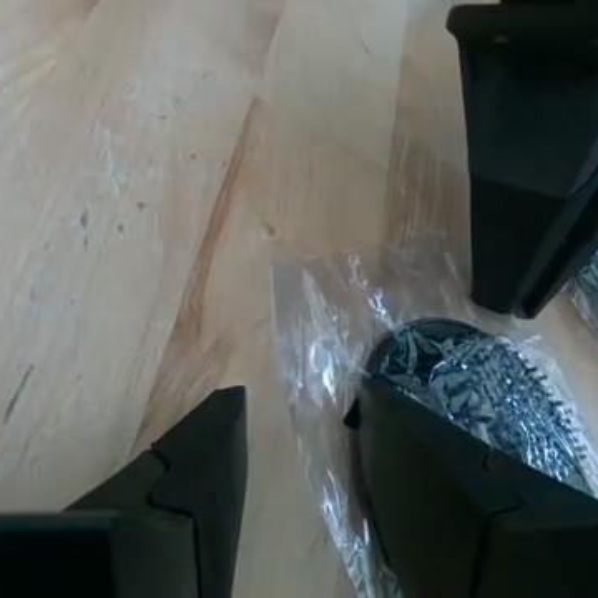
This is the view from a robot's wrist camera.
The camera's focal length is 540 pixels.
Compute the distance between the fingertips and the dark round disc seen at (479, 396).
54 mm
